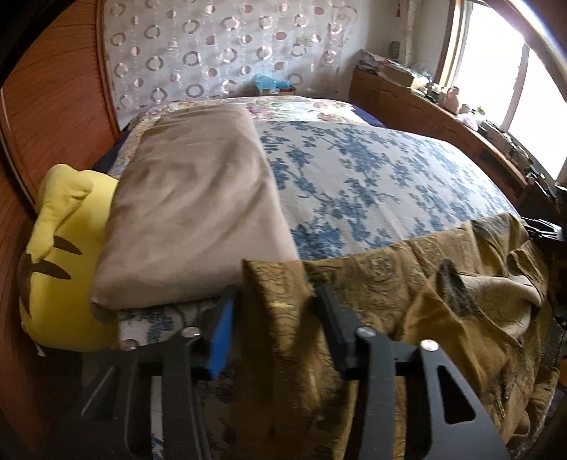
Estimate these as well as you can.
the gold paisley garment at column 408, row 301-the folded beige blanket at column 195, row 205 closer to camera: the gold paisley garment
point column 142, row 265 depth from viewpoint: 110 millimeters
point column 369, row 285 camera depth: 121 millimeters
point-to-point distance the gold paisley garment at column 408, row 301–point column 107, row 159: 944 millimeters
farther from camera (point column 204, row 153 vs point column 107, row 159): point column 107, row 159
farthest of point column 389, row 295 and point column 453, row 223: point column 453, row 223
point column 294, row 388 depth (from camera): 79 millimeters
